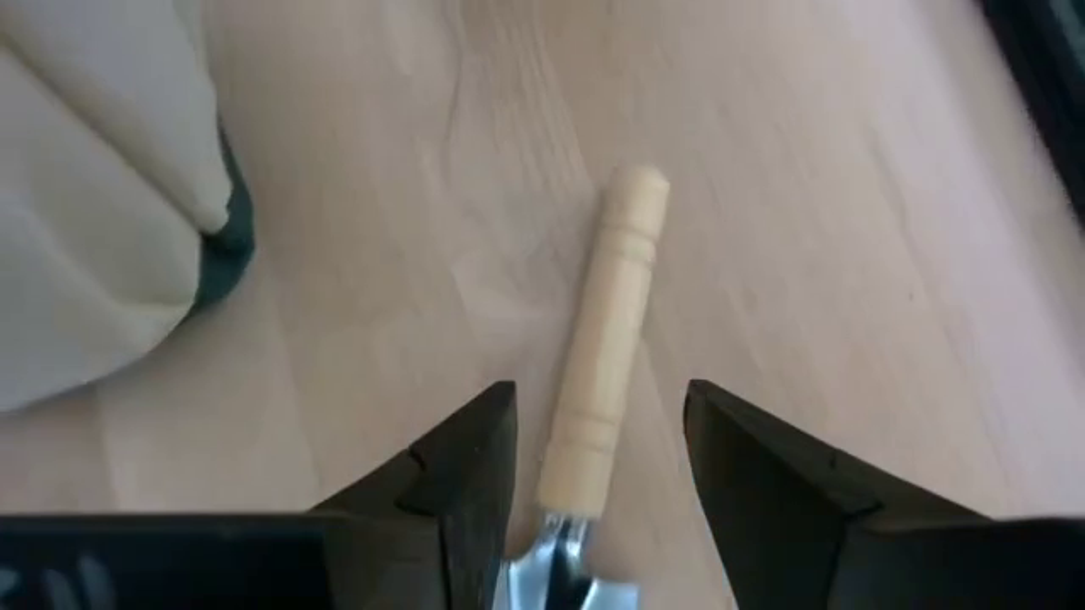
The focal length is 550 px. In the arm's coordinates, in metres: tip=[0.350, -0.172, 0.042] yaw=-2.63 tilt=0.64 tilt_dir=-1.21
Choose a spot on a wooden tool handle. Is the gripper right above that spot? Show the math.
Wooden tool handle: at (573, 483)
Going straight down, the gripper lands at: (564, 418)
Error right in the image ~ 0.002 m
Error up in the image ~ -0.017 m
Image right, in the arm's axes = (cos(yaw), sin(yaw)) = (cos(-2.63), sin(-2.63)) = (-0.872, -0.490)
Image up, in the arm's axes = (-sin(yaw), cos(yaw)) = (0.490, -0.872)
Move = error right * image right + error up * image up = 0.002 * (-0.872, -0.490) + (-0.017) * (0.490, -0.872) = (-0.010, 0.014) m
New position = tip + move = (0.350, -0.172) + (-0.010, 0.014) = (0.340, -0.158) m
Distance to move = sqrt((-0.010)**2 + 0.014**2) = 0.017 m
Lined up (within 0.02 m)? 0.017 < 0.02, so yes
